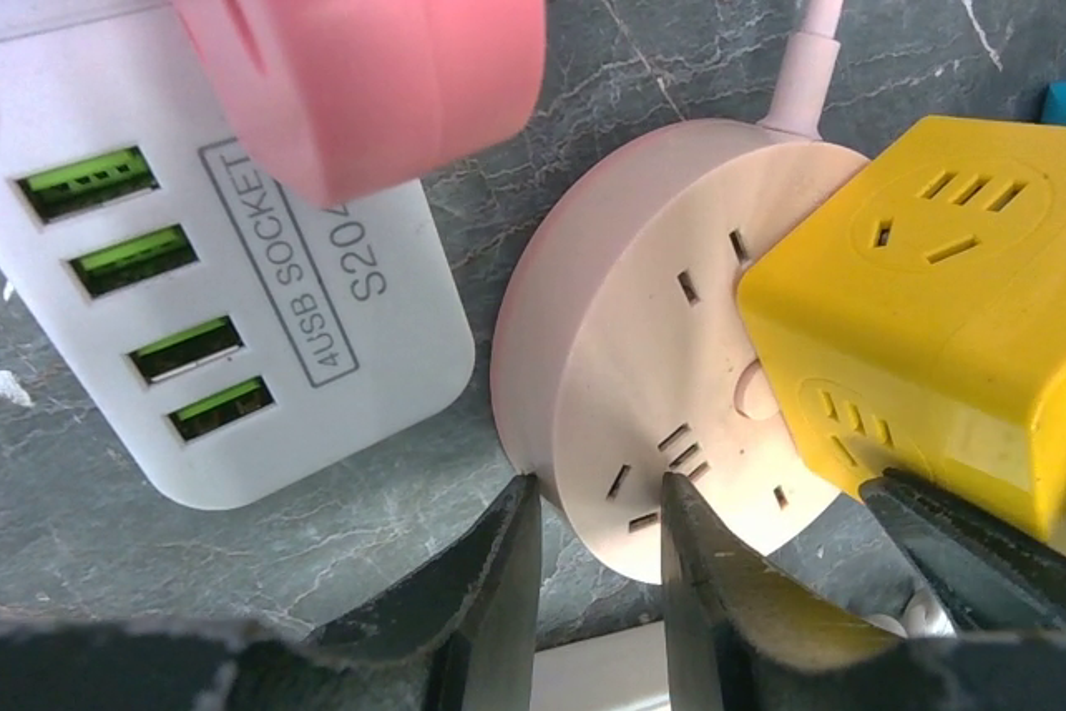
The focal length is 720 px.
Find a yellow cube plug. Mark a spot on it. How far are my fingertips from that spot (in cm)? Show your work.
Where the fingertips would meet: pixel (598, 491), depth ≈ 14.9 cm
Yellow cube plug: pixel (1003, 306), depth ≈ 10.1 cm
Forward = object depth − fingertip depth = 10.1 − 14.9 = -4.8 cm
Right of the fingertips ≈ 5.8 cm
Down from the fingertips ≈ -3.2 cm
Total distance = √(forward² + right² + down²) = √((-4.8)² + 5.8² + (-3.2)²) = 8.2 cm
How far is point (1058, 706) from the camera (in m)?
0.03
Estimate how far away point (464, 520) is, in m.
0.16
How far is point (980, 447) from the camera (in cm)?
10.3
